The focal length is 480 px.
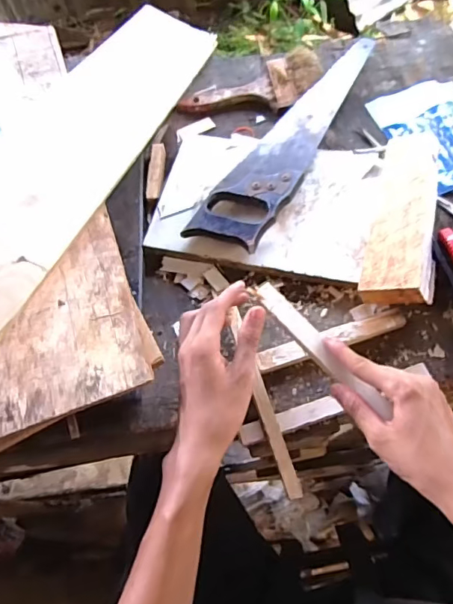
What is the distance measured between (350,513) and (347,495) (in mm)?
35

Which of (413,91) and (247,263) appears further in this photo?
(413,91)

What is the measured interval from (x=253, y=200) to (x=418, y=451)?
35.1cm

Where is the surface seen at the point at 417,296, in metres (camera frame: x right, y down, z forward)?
(0.197, -0.007, 0.477)

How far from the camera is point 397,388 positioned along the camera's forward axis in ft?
1.29

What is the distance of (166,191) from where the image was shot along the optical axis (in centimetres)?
62.0

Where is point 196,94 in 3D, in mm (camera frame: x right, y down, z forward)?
(-44, -315, 704)

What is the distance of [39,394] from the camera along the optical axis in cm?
42.7

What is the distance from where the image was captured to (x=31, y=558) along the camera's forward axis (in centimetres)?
112.7

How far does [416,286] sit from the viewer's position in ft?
1.54

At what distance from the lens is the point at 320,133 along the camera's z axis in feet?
2.07

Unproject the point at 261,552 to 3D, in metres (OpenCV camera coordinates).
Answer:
(0.049, 0.335, 0.669)

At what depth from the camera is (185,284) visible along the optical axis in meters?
0.58

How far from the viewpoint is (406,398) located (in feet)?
1.27

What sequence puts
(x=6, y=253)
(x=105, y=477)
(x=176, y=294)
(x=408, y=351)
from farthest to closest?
1. (x=105, y=477)
2. (x=176, y=294)
3. (x=408, y=351)
4. (x=6, y=253)

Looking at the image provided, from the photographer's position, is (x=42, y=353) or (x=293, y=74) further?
(x=293, y=74)

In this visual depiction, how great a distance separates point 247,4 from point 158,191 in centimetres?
201.6

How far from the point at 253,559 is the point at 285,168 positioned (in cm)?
51.1

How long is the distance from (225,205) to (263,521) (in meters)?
0.85

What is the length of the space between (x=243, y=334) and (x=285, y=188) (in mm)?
230

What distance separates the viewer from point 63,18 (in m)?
2.33

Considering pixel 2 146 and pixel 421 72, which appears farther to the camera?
pixel 421 72

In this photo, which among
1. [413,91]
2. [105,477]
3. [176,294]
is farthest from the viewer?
[105,477]
